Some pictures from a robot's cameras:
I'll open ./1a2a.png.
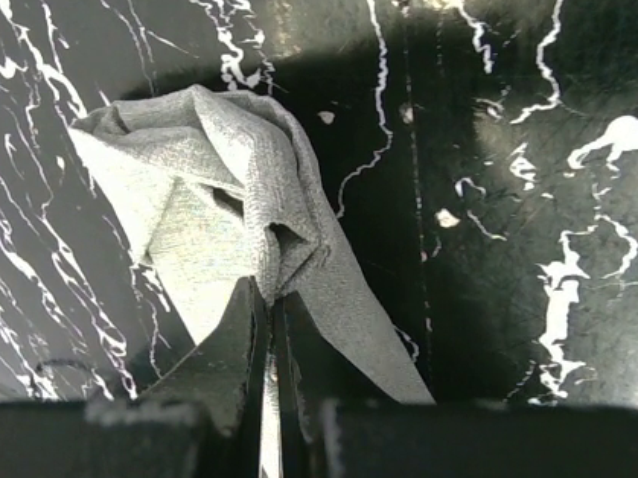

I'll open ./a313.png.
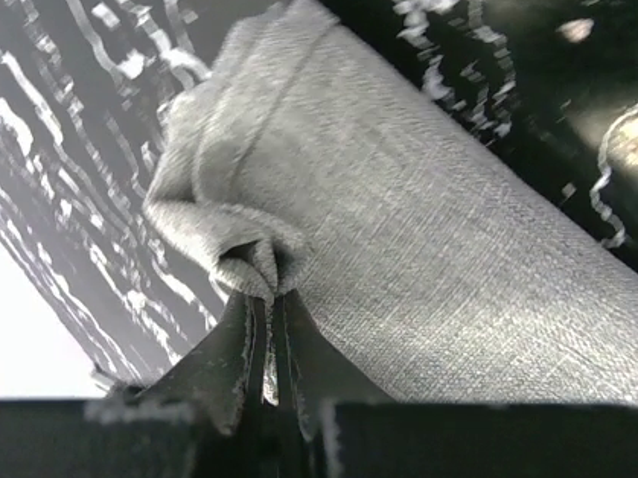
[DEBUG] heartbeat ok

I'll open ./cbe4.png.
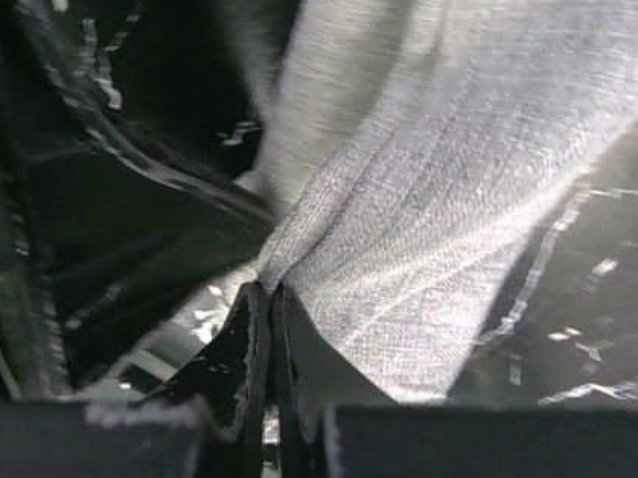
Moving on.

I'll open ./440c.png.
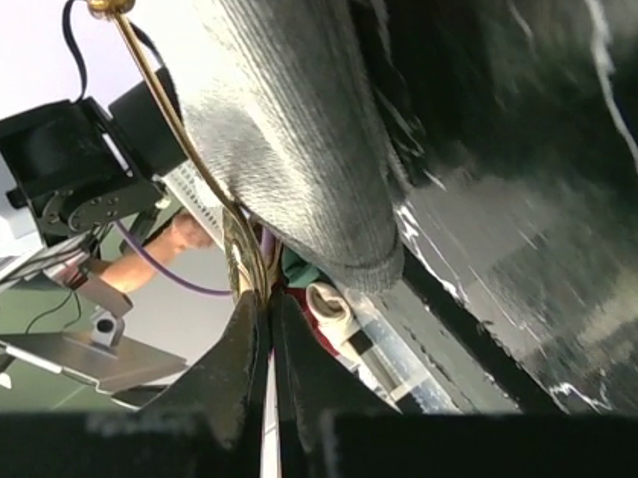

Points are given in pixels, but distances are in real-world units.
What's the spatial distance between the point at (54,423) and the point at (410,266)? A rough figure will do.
20 cm.

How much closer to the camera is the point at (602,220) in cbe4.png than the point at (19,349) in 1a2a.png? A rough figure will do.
27 cm.

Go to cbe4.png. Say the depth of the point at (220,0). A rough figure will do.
16 cm.

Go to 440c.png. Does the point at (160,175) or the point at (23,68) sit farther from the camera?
The point at (23,68).

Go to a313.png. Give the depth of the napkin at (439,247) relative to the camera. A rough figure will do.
15 cm.

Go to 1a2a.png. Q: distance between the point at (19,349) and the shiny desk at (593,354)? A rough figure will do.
42 cm.

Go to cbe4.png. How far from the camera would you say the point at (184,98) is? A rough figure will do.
18 cm.

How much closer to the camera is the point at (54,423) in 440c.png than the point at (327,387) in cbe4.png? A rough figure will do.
5 cm.

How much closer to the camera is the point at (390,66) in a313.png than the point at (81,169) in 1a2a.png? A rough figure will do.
12 cm.

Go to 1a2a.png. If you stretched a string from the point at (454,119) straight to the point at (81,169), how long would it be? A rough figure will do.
18 cm.

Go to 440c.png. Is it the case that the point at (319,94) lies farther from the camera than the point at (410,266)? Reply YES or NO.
NO.

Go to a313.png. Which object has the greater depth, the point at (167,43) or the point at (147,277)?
The point at (147,277).

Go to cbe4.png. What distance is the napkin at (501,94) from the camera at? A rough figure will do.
15 cm.

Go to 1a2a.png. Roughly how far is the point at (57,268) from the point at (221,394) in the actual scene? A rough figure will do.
30 cm.

